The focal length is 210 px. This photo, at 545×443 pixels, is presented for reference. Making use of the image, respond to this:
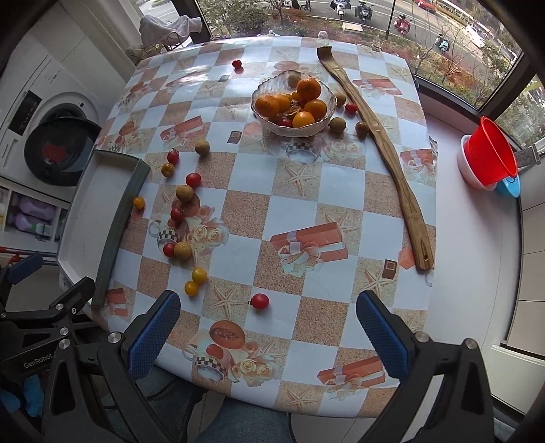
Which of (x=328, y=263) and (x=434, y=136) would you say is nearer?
(x=328, y=263)

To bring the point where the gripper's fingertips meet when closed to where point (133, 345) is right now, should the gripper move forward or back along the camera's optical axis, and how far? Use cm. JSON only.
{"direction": "back", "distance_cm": 6.8}

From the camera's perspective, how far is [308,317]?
10.02 inches

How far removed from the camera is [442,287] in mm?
569

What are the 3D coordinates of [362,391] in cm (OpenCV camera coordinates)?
(13.7, 22.9, 21.4)

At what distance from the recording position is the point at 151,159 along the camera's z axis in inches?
13.26

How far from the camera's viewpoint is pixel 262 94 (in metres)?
0.281

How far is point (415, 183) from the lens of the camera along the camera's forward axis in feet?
0.837

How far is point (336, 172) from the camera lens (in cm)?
28.1

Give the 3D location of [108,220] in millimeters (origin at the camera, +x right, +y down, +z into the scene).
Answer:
(-312, -24, 325)

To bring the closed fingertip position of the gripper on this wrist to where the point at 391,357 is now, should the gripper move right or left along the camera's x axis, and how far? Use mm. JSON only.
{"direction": "right", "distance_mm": 51}

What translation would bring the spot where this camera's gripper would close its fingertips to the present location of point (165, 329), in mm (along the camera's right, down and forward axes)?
(-52, 12, -41)

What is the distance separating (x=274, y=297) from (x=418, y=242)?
214 millimetres

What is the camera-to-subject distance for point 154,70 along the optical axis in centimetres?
40.4

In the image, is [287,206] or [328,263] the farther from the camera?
[287,206]

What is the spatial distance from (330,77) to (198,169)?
0.309 m

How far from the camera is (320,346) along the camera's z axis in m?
0.244

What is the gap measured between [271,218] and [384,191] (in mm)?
169

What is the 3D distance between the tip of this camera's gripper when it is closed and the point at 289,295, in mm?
145

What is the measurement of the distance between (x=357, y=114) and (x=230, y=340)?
40.6 centimetres

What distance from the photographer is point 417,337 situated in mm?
62

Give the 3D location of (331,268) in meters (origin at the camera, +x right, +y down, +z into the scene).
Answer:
(0.083, 0.046, 0.261)

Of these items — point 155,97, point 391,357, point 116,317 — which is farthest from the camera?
point 155,97

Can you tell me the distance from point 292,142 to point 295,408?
40.1 cm

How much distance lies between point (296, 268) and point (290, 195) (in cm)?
9.9

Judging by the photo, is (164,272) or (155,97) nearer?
(164,272)

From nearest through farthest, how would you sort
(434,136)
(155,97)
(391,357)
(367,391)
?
(391,357), (367,391), (155,97), (434,136)
